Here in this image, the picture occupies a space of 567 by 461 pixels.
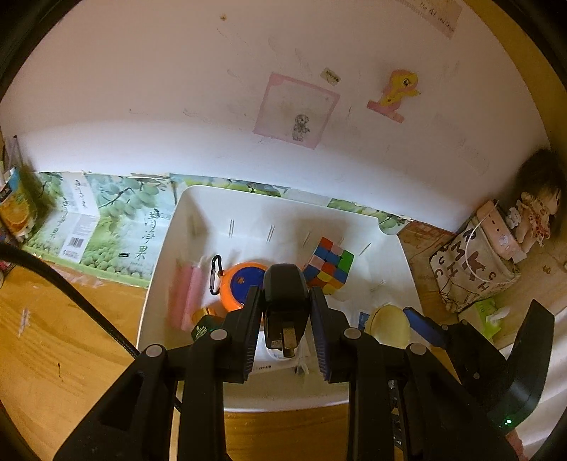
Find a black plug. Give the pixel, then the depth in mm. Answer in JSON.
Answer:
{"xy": [285, 294], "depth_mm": 110}

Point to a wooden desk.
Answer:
(53, 336)

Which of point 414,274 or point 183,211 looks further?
point 414,274

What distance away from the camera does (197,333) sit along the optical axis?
196mm

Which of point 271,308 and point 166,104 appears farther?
point 166,104

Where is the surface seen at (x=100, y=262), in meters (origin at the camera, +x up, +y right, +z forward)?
(-0.037, -0.270, 0.234)

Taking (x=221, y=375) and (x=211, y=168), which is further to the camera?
(x=211, y=168)

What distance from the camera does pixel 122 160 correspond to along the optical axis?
0.682 feet

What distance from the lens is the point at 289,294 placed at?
11.0 cm

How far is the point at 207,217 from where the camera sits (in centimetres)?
29.6

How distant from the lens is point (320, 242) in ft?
0.97

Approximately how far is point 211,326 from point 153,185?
0.19m

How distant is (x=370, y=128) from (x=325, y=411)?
1.116 ft

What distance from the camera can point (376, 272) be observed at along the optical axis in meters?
0.33

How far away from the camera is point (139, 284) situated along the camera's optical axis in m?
0.24

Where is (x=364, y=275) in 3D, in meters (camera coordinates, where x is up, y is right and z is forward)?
(-0.064, 0.136, 0.350)

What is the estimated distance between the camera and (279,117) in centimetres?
19.9

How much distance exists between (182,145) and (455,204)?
0.43 metres

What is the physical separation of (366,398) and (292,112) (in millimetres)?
227
